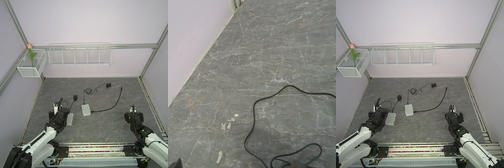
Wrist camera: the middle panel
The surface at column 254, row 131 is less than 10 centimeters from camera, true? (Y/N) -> N
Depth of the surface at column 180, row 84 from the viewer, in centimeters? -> Somewhere near 37.1 centimeters.
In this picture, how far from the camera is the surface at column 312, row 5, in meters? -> I'd say 0.395 meters.
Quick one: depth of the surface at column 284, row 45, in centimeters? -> Depth: 32.7 centimeters.
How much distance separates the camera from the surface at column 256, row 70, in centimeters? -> It's roughly 29.8 centimeters from the lens.
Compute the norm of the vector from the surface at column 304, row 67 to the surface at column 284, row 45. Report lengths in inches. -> Roughly 2.9 inches in a straight line.
